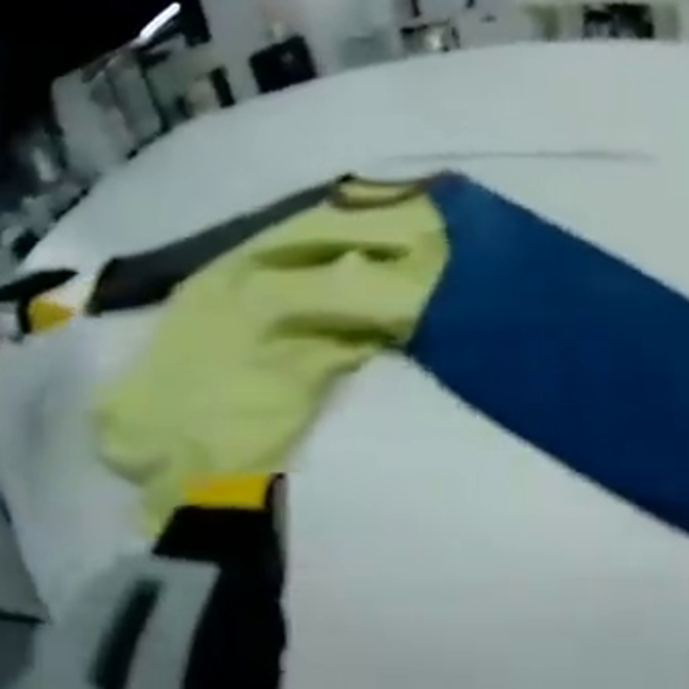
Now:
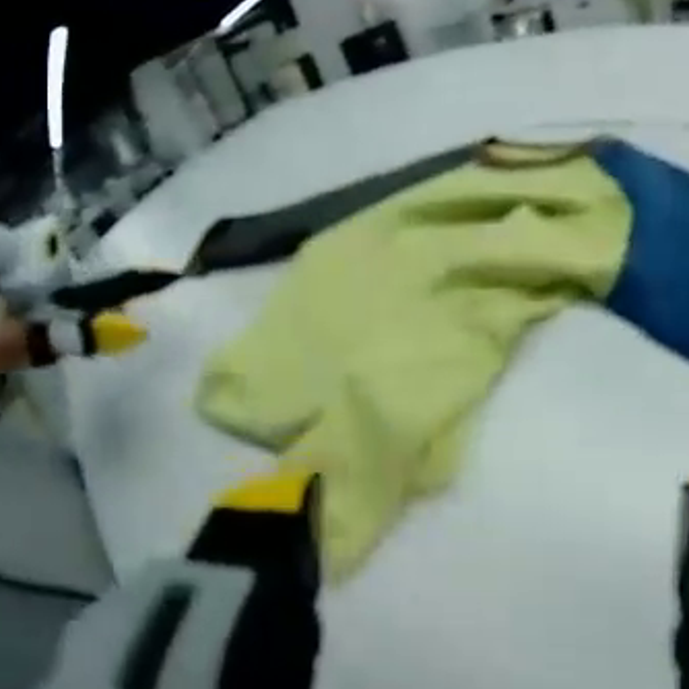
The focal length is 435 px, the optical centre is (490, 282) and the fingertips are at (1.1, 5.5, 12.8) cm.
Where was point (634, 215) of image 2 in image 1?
[449, 259]
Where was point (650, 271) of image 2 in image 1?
[453, 318]
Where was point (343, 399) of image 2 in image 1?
[186, 443]
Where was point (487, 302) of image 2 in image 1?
[306, 351]
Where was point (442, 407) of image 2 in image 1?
[258, 456]
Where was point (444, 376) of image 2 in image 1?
[262, 425]
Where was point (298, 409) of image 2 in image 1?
[157, 449]
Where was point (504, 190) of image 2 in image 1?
[339, 235]
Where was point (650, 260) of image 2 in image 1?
[455, 307]
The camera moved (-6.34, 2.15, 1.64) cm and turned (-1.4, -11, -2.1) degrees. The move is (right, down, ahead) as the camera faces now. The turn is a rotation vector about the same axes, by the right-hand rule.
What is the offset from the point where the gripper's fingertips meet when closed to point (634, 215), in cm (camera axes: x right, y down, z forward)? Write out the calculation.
Match in image 1: (449, 259)
Lens distortion: small
Without the rotation = (449, 259) rotated by (1.4, 11, 2.1) degrees = (534, 248)
Parallax in x = 534 - 634 = -100 px
Pixels from centre = 534 - 490 = 44 px
Depth = (focal length * move right - pixels from centre * move ahead) / parallax = (435 * (-6.34) - 44 * 1.64) / (-100) = (-2757.9 - 72.16) / (-100) = -2830.06 / (-100) = 28.3 cm
Right of the camera ≈ 9.8 cm
Down from the camera ≈ -4.6 cm
From the fingertips = (right, down, depth) - fingertips = (9.8, -4.6, 28.3) - (1.1, 5.5, 12.8) = (8.7, -10.1, 15.5) cm
Between the fingers? no
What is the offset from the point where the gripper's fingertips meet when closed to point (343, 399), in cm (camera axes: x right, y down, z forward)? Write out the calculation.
Match in image 1: (186, 443)
Lens distortion: too large to triangulate
Depth ≈ 22.2 cm
Right of the camera ≈ -8.1 cm
Down from the camera ≈ 6.4 cm
From the fingertips = (right, down, depth) - fingertips = (-8.1, 6.4, 22.2) - (1.1, 5.5, 12.8) = (-9.2, 0.9, 9.4) cm
Between the fingers? no
